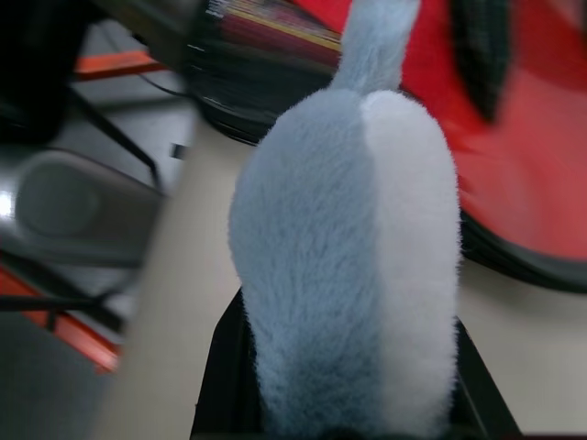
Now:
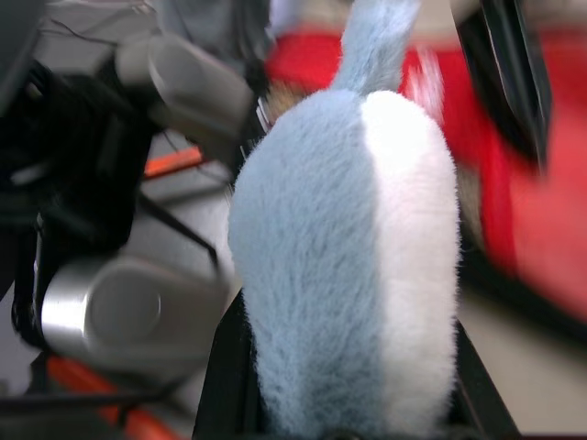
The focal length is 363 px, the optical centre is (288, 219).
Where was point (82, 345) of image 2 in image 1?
[8, 232]
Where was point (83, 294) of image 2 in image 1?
[11, 184]
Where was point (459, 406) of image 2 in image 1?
on the gripper
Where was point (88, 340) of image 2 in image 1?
[16, 230]
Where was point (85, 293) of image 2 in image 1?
[13, 183]
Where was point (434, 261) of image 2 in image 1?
on the gripper
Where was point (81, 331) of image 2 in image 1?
[8, 221]
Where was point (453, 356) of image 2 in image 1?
on the gripper
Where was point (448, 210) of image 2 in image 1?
on the gripper
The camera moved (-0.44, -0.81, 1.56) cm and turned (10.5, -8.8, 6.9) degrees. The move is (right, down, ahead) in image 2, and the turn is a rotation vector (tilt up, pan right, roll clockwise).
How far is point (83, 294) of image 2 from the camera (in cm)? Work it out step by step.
Same point in image 1: (11, 184)
Lens distortion: small
Without the rotation = (11, 184) rotated by (-10.5, 8.8, -6.9) degrees = (91, 278)
Parallax in y = 278 - 294 = -16 px
Pixels from centre = 278 - 219 = 59 px
Depth = (focal length * move down - pixels from centre * move ahead) / parallax = (363 * (-0.81) - 59 * 1.56) / (-16) = (-294.03 - 92.04) / (-16) = -386.07 / (-16) = 24.1 cm
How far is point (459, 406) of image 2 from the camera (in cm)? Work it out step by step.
Same point in image 1: it moves with the camera, so can't triangulate
Depth by eye ≈ 6.0 cm
